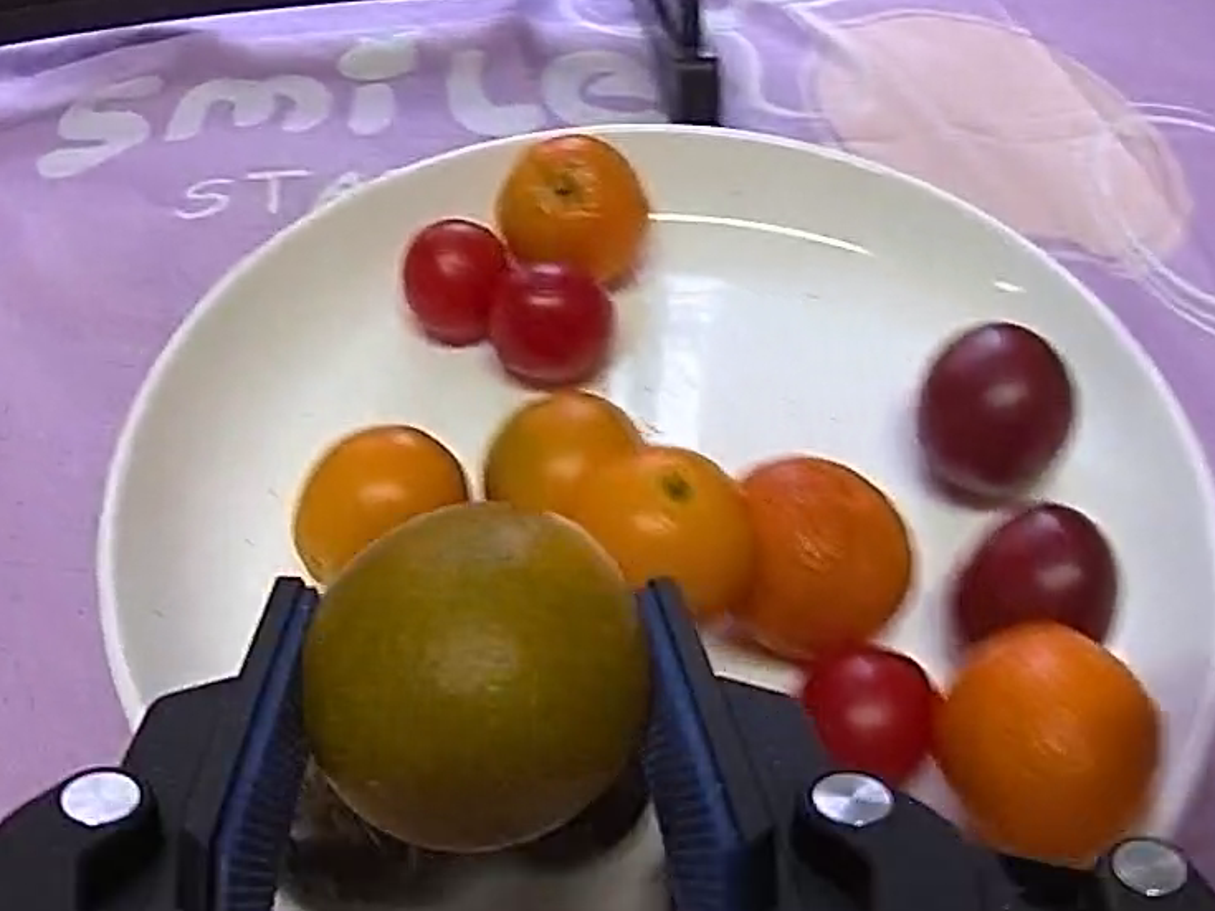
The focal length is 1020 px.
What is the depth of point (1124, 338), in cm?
22.7
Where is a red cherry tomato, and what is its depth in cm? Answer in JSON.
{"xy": [554, 318], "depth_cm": 25.3}
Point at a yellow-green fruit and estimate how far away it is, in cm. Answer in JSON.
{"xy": [471, 660], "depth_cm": 9.5}
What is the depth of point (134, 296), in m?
0.297
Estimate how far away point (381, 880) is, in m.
0.147
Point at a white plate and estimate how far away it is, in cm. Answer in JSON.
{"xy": [784, 318], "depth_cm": 27.9}
